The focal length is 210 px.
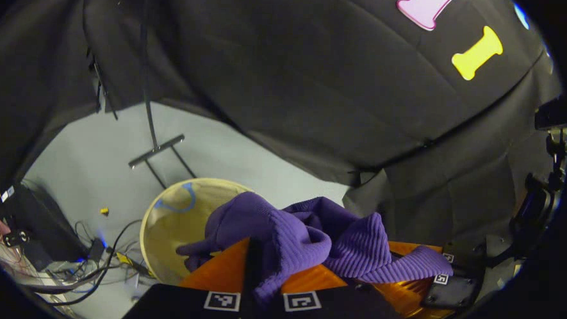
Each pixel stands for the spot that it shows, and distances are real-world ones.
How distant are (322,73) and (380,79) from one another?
0.622 ft

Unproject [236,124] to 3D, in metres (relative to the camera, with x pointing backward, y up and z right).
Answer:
(-0.898, 0.179, -0.214)

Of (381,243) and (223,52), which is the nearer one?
(381,243)

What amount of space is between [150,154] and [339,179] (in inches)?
33.02

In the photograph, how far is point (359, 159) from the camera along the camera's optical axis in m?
0.827

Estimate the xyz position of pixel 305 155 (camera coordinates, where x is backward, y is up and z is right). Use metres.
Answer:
(-0.897, 0.017, 0.099)

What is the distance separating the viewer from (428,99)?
50.1cm

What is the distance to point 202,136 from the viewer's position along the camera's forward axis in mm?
854

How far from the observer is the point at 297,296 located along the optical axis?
0.072 metres

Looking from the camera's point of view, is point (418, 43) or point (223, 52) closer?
point (418, 43)

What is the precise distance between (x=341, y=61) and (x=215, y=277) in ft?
2.113

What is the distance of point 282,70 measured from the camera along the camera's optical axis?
2.010ft

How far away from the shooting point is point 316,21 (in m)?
0.445

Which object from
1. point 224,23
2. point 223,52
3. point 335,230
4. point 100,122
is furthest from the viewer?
point 100,122

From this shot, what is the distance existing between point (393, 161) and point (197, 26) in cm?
88.8

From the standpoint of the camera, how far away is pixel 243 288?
0.081 metres

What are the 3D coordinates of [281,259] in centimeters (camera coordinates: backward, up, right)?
(-9.9, -6.1, 0.0)

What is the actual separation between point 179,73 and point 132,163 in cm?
47.6

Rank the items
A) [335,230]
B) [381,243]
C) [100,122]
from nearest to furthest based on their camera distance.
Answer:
[381,243], [335,230], [100,122]

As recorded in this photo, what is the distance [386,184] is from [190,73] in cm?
91.2

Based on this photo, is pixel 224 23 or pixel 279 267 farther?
pixel 224 23

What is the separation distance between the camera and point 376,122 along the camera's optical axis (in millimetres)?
661

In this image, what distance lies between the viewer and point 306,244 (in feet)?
0.376
